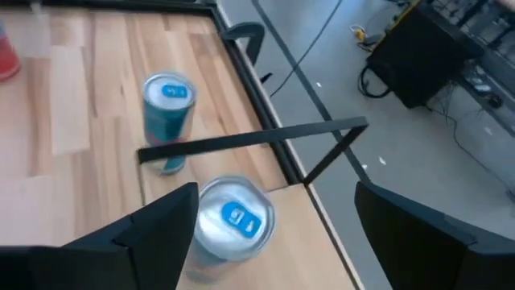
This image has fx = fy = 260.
From the wrist cam's point of view, where is the can at pixel (169, 89) relative to the gripper's aim, horizontally and vertically? Roughly is fine. Say it as you would aloud.
Answer: Left by ten centimetres, up by two centimetres.
How far is it, along the gripper's heading, from the fingertips to the can at pixel (169, 89)? Roughly is fine. Say it as you would aloud.
Answer: Seventeen centimetres.
